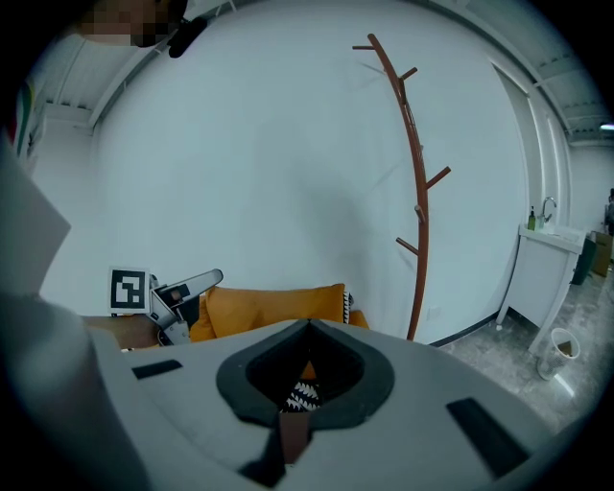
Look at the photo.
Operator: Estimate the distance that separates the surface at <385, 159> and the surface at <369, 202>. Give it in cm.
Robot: 18.3 cm
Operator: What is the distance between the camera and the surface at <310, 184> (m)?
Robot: 0.519 m
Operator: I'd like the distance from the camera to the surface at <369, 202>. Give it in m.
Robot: 0.520 m
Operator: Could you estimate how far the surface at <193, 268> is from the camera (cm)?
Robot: 66.3 cm
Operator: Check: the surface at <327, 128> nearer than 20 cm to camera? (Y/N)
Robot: N
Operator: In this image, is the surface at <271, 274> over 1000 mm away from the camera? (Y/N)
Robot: N
